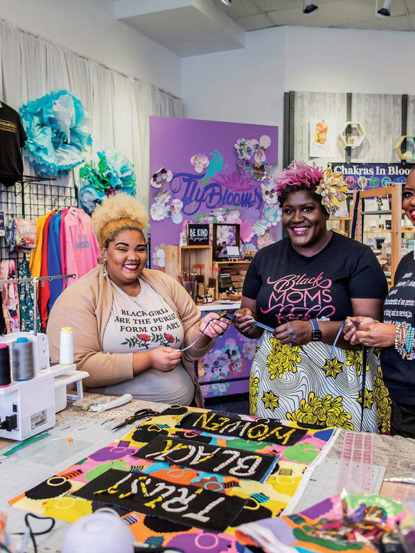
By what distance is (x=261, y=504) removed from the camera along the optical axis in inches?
47.5

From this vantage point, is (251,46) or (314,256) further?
(251,46)

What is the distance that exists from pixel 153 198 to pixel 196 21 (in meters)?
1.97

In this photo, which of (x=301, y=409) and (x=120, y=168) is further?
(x=120, y=168)

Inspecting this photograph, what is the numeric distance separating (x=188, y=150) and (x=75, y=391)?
3.20 m

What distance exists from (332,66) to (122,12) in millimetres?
2402

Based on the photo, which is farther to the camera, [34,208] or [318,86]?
[318,86]

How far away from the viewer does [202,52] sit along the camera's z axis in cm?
590

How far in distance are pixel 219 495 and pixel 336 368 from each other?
3.79ft

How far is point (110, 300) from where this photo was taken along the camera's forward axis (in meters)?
2.33

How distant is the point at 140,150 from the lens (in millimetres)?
5371

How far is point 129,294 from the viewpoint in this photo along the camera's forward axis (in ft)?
8.01

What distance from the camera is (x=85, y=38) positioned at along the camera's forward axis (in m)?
4.51

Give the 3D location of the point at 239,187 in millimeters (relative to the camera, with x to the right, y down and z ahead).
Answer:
(325, -909, 4945)

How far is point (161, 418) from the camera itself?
1.77 metres

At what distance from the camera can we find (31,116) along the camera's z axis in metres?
3.65

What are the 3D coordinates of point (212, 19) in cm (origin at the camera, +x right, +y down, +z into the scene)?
(5, -263, 494)

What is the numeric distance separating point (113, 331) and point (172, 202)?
2.59 metres

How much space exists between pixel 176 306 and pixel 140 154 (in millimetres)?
3191

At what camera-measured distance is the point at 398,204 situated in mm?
3826

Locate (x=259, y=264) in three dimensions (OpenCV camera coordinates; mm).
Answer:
(270, -63, 2520)

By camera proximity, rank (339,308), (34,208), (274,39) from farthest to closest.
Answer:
(274,39), (34,208), (339,308)

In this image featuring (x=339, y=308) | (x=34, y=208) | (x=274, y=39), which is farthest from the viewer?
(x=274, y=39)
